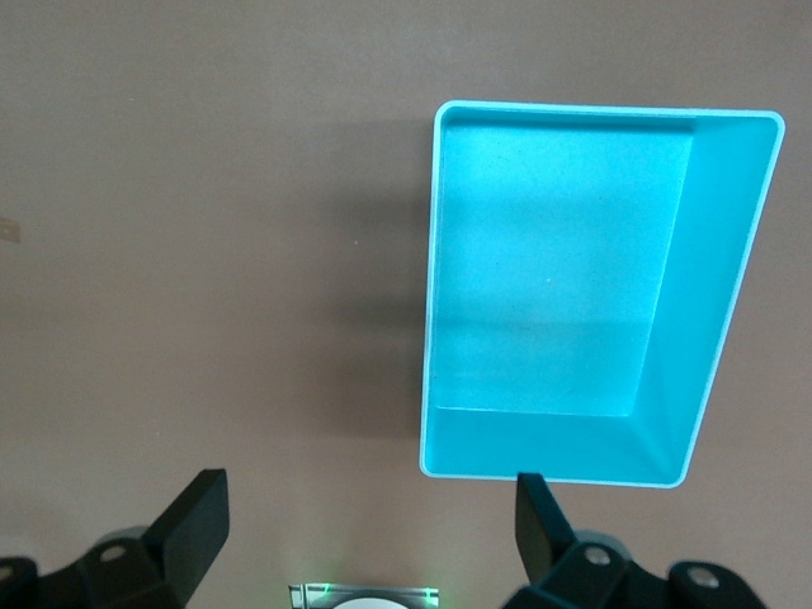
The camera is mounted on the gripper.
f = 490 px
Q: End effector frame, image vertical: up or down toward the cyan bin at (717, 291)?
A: up
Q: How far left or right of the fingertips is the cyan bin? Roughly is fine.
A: 0.26 m to the right
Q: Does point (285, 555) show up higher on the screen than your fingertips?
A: no
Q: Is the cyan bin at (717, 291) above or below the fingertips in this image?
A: above
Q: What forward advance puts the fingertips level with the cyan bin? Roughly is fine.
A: about 0.23 m
